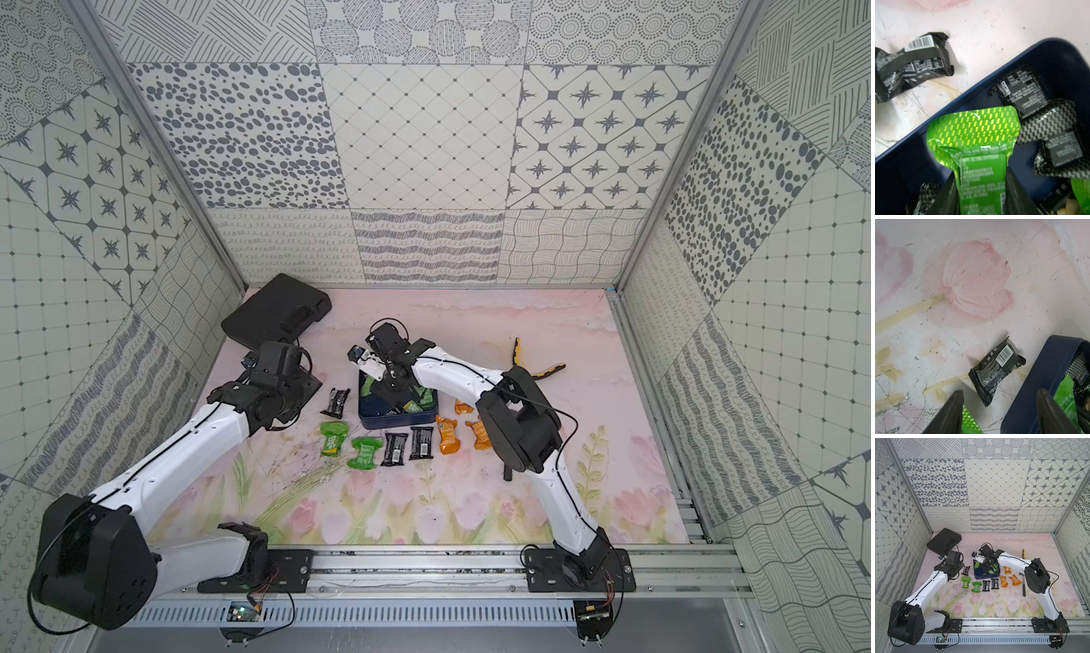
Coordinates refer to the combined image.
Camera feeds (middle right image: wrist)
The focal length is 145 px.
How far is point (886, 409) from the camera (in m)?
0.16
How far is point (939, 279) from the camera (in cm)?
18.9
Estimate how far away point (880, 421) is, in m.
0.16
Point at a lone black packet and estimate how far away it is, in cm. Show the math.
Position in the image: (996, 367)
Endpoints: (976, 390), (1015, 353)
Span in pixels = sqrt((1015 - 976)**2 + (390 - 353)**2) = 54 px
Physical span ~ 7.0 cm
Depth = focal length * physical span / span in pixels = 145 * 7.0 / 54 = 18.8 cm
